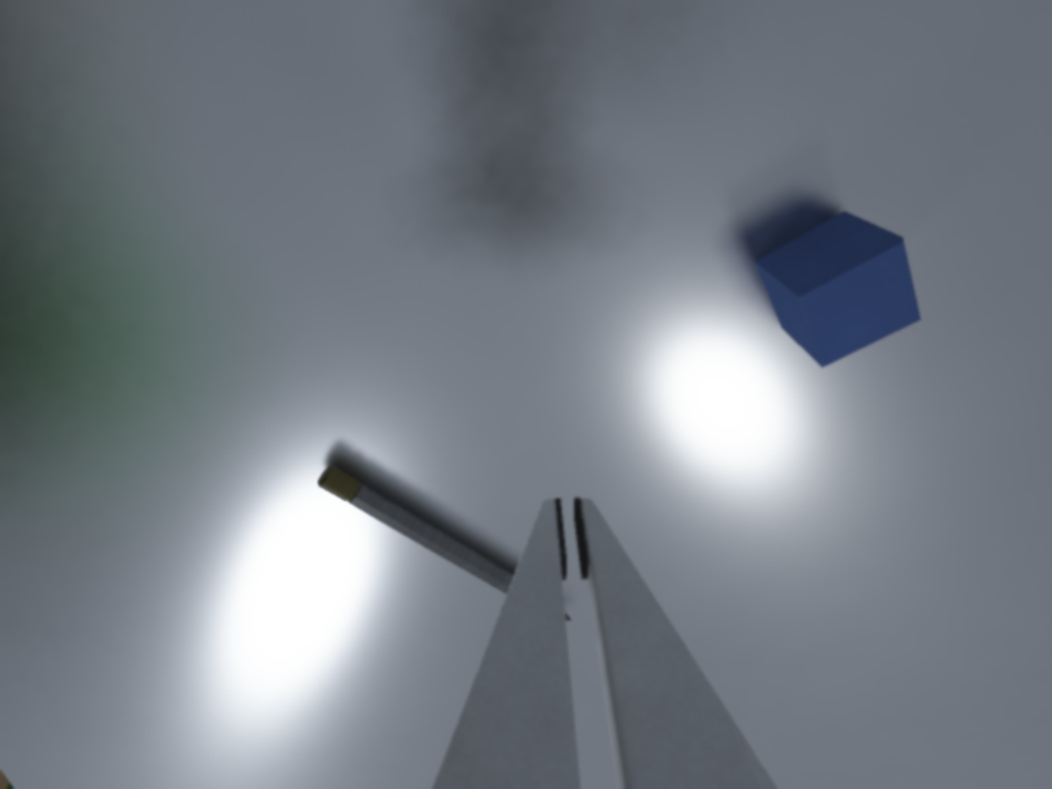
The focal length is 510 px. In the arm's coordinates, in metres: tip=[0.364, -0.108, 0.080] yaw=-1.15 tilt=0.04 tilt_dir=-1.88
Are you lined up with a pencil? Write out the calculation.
Pencil: at (413, 528)
Where the gripper would land: (540, 330)
Offset right in the picture ≈ -0.047 m
Offset up in the picture ≈ -0.076 m
Picture right, in the arm's axes = (cos(yaw), sin(yaw)) = (cos(-1.15), sin(-1.15)) = (0.408, -0.913)
Picture up, in the arm's axes = (-sin(yaw), cos(yaw)) = (0.913, 0.408)
Move = offset right · picture right + offset up · picture up = -0.047 · (0.408, -0.913) + (-0.076) · (0.913, 0.408) = (-0.089, 0.012) m
Target = tip + move = (0.364, -0.108) + (-0.089, 0.012) = (0.275, -0.096) m
Distance to move = √((-0.089)² + 0.012²) = 0.090 m
Lined up (within 0.02 m)? 0.090 ≥ 0.02, so no
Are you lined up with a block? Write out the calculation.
Block: at (840, 286)
Where the gripper would land: (540, 330)
Offset right in the picture ≈ 0.070 m
Offset up in the picture ≈ 0.022 m
Picture right, in the arm's axes = (cos(yaw), sin(yaw)) = (cos(-1.15), sin(-1.15)) = (0.408, -0.913)
Picture up, in the arm's axes = (-sin(yaw), cos(yaw)) = (0.913, 0.408)
Move = offset right · picture right + offset up · picture up = 0.070 · (0.408, -0.913) + 0.022 · (0.913, 0.408) = (0.049, -0.055) m
Target = tip + move = (0.364, -0.108) + (0.049, -0.055) = (0.413, -0.163) m
Distance to move = √(0.049² + (-0.055)²) = 0.074 m
Lined up (within 0.02 m)? 0.074 ≥ 0.02, so no
